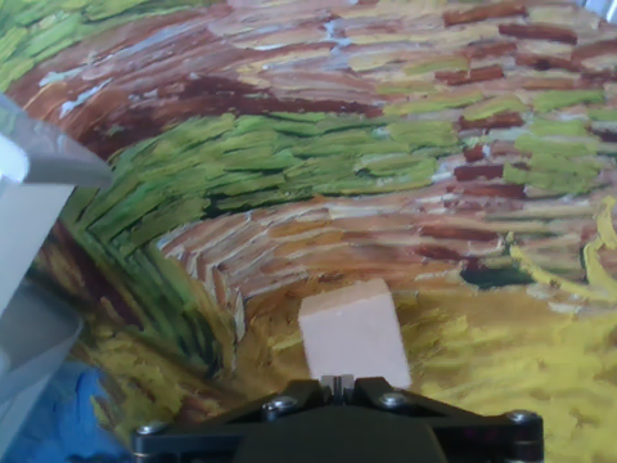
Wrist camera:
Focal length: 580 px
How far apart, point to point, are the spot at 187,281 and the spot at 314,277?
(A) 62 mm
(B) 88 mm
B
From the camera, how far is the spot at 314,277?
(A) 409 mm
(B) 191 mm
A
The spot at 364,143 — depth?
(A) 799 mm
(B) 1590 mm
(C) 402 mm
C
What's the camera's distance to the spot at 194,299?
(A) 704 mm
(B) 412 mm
B
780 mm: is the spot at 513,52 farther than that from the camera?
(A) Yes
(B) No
B
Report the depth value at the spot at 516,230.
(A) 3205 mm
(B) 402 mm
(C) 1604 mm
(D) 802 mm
B
